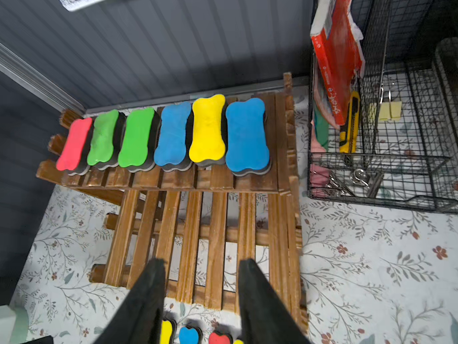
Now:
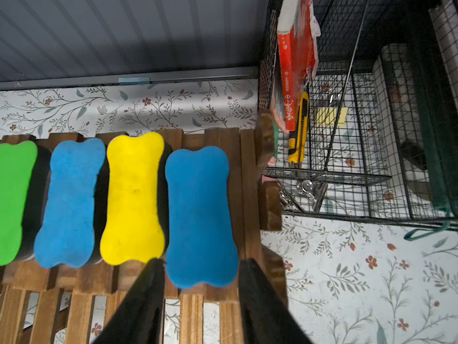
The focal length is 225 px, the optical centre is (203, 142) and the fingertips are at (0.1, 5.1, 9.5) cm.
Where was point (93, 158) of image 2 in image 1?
[184, 111]
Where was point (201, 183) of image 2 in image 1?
[247, 117]
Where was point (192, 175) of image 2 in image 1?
[242, 113]
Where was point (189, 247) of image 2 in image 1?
[239, 150]
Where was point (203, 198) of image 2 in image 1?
[248, 125]
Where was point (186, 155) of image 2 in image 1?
[238, 104]
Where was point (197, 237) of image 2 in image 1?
[245, 145]
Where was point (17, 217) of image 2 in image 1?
[145, 143]
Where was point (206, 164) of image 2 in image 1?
[250, 107]
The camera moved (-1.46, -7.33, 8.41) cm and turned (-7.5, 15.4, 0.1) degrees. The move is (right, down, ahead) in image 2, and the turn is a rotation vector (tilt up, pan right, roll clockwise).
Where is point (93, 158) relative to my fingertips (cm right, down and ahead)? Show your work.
In image 1: (184, 111)
Lens distortion: small
Without the rotation = (184, 111) rotated by (7.5, -15.4, -0.1) degrees = (118, 77)
Parallax in y = 77 - 158 = -81 px
Pixels from centre = 77 - 142 = -65 px
Depth = (focal length * move down - pixels from centre * move ahead) / parallax = (225 * (-7.33) - (-65) * 8.41) / (-81) = (-1649.25 - (-546.65)) / (-81) = -1102.6 / (-81) = 13.6 cm
Right of the camera = (x - centre x) * depth / focal length = (93 - 203) * 13.6 / 225 = -6.6 cm
Down from the camera = (y - centre y) * depth / focal length = (158 - 142) * 13.6 / 225 = 1.0 cm
From the fingertips = (right, down, depth) - fingertips = (-6.6, 1.0, 13.6) - (0.1, 5.1, 9.5) = (-6.7, -4.1, 4.1) cm
Between the fingers? no
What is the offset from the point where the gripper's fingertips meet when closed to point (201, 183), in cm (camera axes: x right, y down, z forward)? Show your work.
In image 1: (247, 117)
Lens distortion: small
Without the rotation = (247, 117) rotated by (7.5, -15.4, -0.1) degrees = (186, 87)
Parallax in y = 87 - 183 = -96 px
Pixels from centre = 87 - 142 = -55 px
Depth = (focal length * move down - pixels from centre * move ahead) / parallax = (225 * (-7.33) - (-55) * 8.41) / (-96) = (-1649.25 - (-462.55)) / (-96) = -1186.7 / (-96) = 12.4 cm
Right of the camera ~ -0.1 cm
Down from the camera ~ 2.1 cm
From the fingertips = (right, down, depth) - fingertips = (-0.1, 2.1, 12.4) - (0.1, 5.1, 9.5) = (-0.2, -3.0, 2.9) cm
Between the fingers? no
